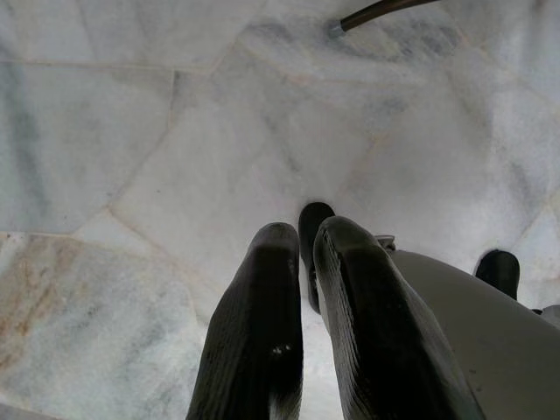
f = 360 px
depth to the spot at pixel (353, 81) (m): 0.659
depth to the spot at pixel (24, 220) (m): 0.658
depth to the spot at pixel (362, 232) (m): 0.084
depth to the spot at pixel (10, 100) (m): 0.667
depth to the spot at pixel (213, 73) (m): 0.660
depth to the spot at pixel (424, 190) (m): 0.658
